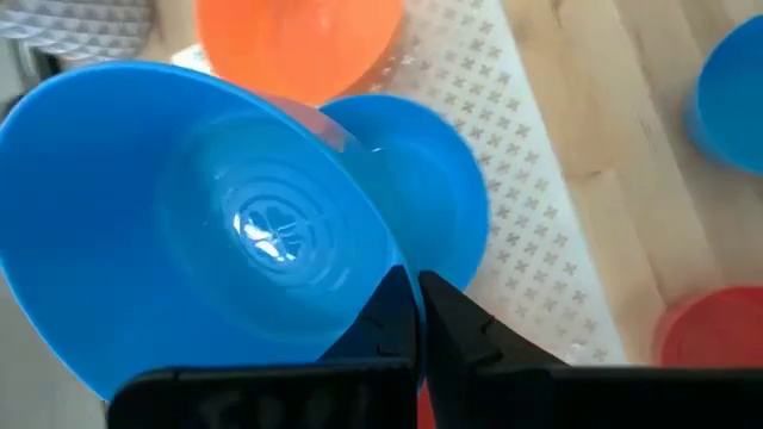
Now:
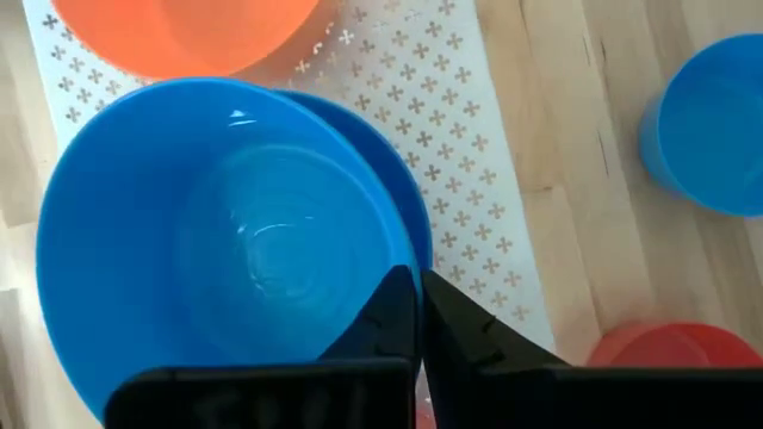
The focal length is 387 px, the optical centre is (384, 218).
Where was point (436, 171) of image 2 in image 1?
[488, 157]
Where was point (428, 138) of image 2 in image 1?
[480, 132]
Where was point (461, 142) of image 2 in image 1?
[507, 132]
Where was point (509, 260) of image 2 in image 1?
[557, 225]
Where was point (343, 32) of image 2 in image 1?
[405, 57]
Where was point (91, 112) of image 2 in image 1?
hidden
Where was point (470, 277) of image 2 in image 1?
[524, 241]
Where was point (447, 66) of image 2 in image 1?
[490, 72]
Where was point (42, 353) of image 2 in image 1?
hidden
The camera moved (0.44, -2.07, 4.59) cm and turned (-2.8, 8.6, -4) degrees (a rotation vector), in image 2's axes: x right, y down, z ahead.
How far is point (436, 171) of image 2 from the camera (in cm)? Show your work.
Match in image 1: (488, 157)
Lens distortion: small
Corrected for the turn = (488, 157) rotated by (2.8, -8.6, 4) degrees = (433, 145)
Parallax in y = 145 - 171 = -26 px
Pixels from centre = 145 - 218 = -73 px
Depth = (focal length × move down - pixels from centre × move ahead) / parallax = (387 × (-2.07) - (-73) × 4.59) / (-26) = (-801.09 - (-335.07)) / (-26) = -466.02 / (-26) = 17.9 cm
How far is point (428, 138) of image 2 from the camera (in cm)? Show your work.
Match in image 1: (480, 132)
Lens distortion: small
Corrected for the turn = (480, 132) rotated by (2.8, -8.6, 4) degrees = (427, 119)
Parallax in y = 119 - 138 = -19 px
Pixels from centre = 119 - 218 = -99 px
Depth = (focal length × move down - pixels from centre × move ahead) / parallax = (387 × (-2.07) - (-99) × 4.59) / (-19) = (-801.09 - (-454.41)) / (-19) = -346.68 / (-19) = 18.2 cm
